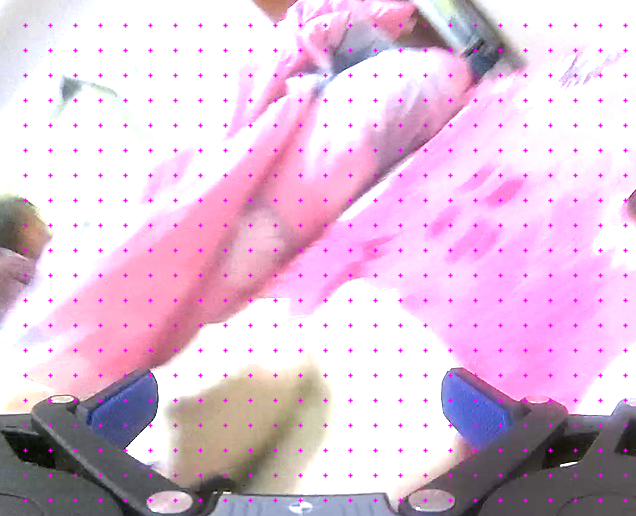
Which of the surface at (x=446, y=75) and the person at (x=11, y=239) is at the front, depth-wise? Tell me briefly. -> The surface at (x=446, y=75) is nearer the lens.
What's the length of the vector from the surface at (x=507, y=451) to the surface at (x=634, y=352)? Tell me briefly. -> Approximately 12.0 cm.
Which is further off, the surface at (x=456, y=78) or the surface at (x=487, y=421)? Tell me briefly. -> The surface at (x=456, y=78), I'd say.
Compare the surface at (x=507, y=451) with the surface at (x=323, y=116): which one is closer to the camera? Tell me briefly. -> Going with the surface at (x=507, y=451).
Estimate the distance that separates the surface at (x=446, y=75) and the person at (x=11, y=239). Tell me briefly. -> My estimate is 115.4 cm.
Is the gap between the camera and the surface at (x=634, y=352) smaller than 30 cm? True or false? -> true
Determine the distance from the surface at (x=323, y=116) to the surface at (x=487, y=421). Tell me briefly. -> 71.4 cm or so.
